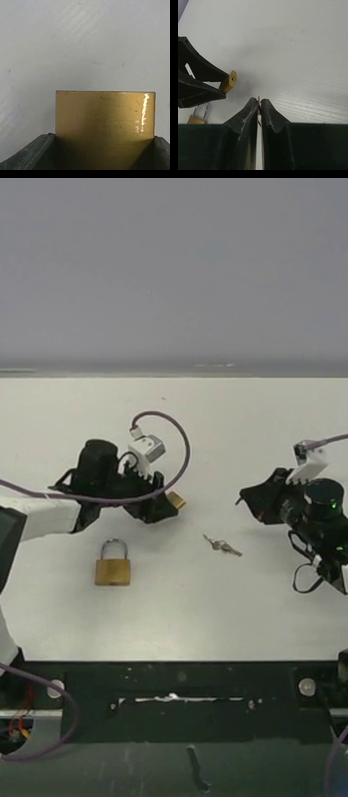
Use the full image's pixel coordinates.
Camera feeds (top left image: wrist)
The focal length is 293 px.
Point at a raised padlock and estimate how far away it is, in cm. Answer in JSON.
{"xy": [106, 130], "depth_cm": 13.8}
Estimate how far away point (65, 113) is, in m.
0.14
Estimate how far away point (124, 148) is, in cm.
13.9
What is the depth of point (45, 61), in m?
0.20
